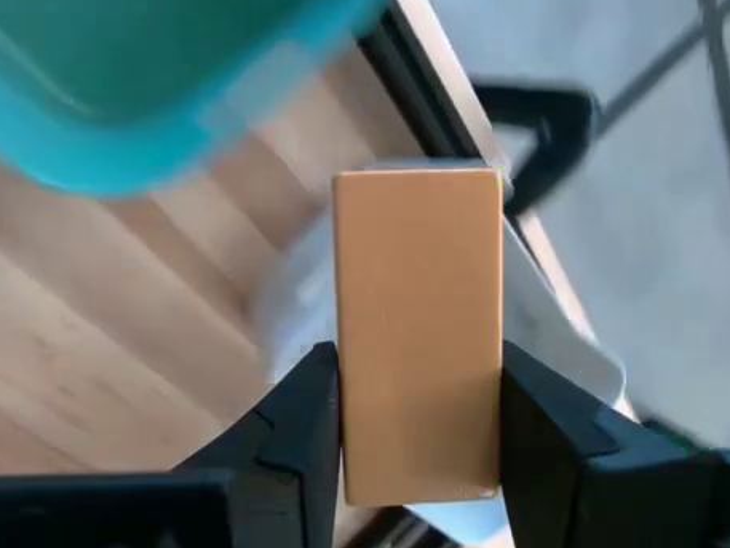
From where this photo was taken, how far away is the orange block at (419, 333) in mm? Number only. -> 87
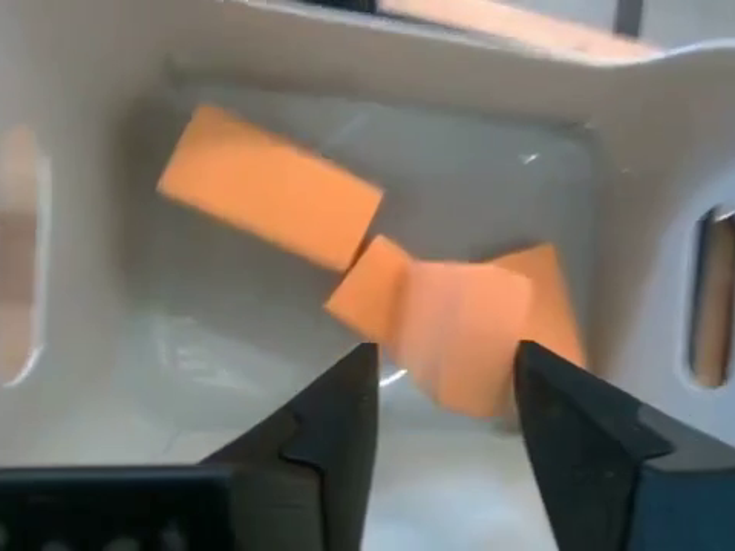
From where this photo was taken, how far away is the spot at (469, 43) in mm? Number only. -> 137
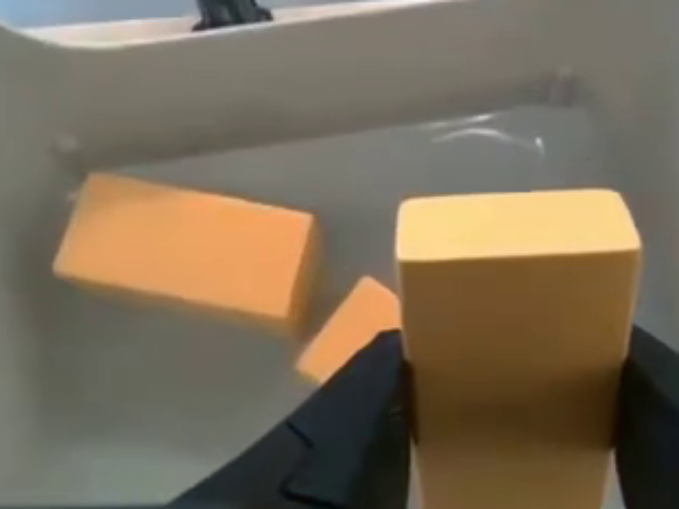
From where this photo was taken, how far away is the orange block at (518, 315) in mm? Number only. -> 83
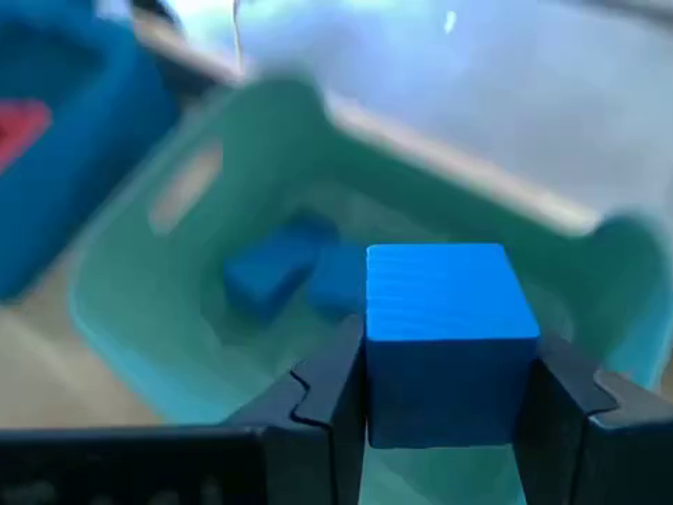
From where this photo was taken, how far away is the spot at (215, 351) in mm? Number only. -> 246
